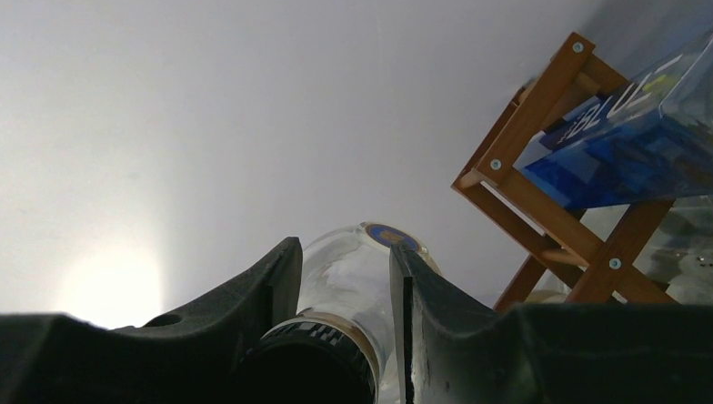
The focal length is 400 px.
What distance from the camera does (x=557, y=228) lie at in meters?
0.277

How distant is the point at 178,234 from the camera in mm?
596

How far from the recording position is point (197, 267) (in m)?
0.665

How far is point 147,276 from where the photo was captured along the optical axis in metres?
0.674

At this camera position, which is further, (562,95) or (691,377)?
(562,95)

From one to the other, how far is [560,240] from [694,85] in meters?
0.131

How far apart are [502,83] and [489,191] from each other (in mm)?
109

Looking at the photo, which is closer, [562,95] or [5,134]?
[562,95]

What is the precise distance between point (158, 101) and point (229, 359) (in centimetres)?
39.8

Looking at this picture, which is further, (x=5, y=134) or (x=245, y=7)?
(x=5, y=134)

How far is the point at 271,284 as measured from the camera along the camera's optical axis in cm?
10.2

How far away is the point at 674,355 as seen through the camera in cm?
3.1

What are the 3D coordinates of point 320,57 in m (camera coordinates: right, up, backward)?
(-0.033, 0.131, -0.357)

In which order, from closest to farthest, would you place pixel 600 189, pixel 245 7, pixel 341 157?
pixel 600 189 → pixel 245 7 → pixel 341 157

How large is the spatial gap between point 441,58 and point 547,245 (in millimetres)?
203

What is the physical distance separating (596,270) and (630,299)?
3.2 centimetres

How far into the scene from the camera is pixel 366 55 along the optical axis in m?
0.357

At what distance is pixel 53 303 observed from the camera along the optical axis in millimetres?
699

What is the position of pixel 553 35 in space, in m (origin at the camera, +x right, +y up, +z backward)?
(0.173, 0.146, -0.341)

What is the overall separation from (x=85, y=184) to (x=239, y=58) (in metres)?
0.300

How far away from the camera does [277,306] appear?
10.8 cm

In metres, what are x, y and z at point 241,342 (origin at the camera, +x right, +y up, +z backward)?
(-0.023, -0.028, -0.078)

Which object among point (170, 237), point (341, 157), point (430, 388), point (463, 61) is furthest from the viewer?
point (170, 237)
